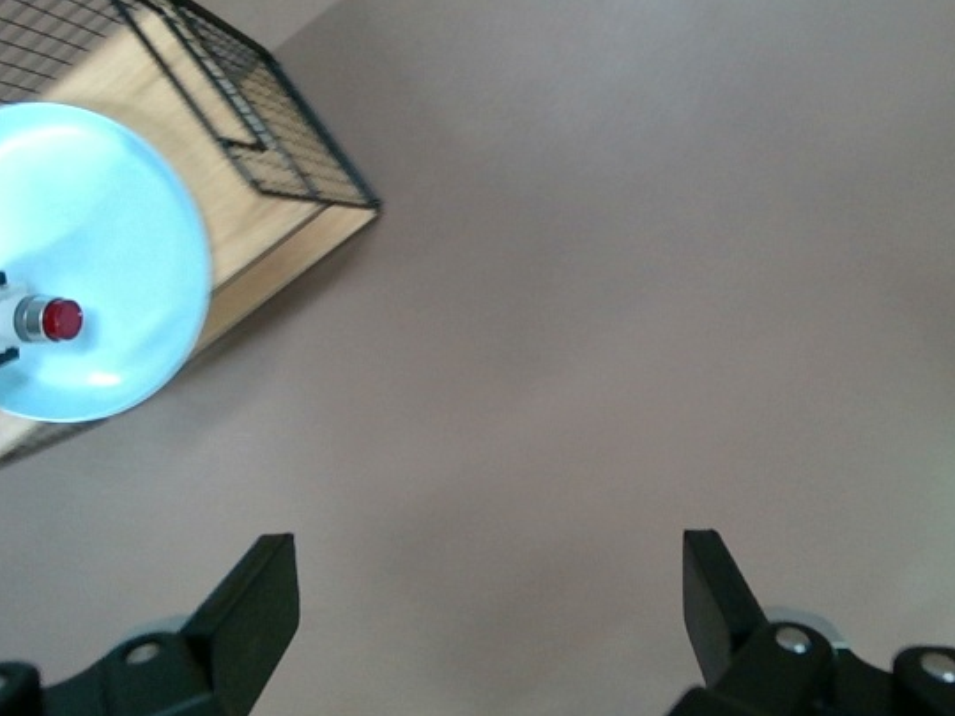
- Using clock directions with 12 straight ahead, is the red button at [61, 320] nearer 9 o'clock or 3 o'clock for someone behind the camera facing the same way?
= 9 o'clock
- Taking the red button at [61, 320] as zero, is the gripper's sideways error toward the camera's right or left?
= right
